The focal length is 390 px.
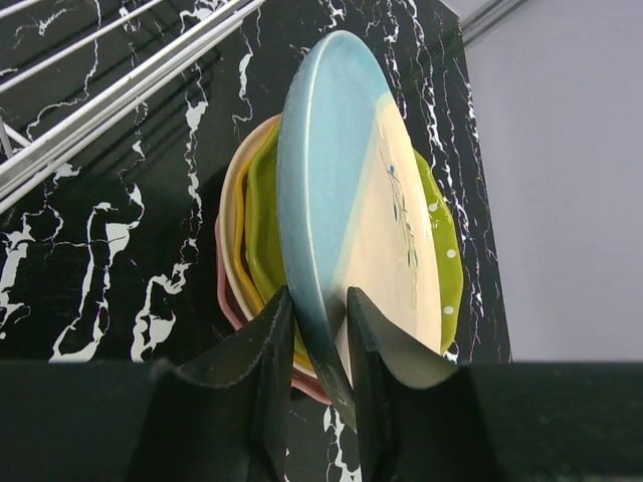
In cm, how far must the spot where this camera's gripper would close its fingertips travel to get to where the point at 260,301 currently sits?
7.4

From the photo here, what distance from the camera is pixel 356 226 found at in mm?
193

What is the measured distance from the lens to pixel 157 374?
36 mm

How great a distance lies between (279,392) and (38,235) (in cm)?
18.9

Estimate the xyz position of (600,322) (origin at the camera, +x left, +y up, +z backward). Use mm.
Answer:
(-288, -81, -407)

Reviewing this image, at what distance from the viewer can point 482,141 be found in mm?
556

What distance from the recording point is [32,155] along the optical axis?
218mm

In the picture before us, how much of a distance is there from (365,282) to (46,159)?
7.66 inches

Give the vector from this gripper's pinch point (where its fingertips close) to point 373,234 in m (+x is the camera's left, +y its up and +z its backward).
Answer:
(-0.027, 0.025, -0.059)

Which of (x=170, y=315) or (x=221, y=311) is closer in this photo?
(x=170, y=315)

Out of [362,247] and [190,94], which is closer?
[362,247]

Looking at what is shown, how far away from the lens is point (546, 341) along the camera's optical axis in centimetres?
44.6

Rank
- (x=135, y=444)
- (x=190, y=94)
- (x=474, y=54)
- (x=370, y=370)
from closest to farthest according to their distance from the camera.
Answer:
(x=135, y=444)
(x=370, y=370)
(x=190, y=94)
(x=474, y=54)

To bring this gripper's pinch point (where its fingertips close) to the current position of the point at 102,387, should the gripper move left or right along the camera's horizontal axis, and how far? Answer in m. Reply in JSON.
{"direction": "left", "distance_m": 0.017}

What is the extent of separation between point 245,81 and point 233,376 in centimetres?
30.6

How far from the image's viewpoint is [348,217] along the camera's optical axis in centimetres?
18.7

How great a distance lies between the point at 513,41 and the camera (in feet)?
1.811

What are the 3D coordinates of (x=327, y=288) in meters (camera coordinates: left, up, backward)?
(-0.001, -0.015, -0.133)

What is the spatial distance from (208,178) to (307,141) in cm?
17.1

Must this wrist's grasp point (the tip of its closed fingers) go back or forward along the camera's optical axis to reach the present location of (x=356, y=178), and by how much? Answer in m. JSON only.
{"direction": "forward", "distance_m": 0.053}

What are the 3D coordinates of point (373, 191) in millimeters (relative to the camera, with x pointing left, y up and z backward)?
(-26, 30, -216)

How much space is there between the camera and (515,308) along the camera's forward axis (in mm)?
477

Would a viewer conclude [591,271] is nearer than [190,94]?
No

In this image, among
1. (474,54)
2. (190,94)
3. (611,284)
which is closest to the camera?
(190,94)

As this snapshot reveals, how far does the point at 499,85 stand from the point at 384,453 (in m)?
0.607

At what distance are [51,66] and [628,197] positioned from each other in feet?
1.698

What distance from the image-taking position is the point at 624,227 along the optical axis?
0.405m
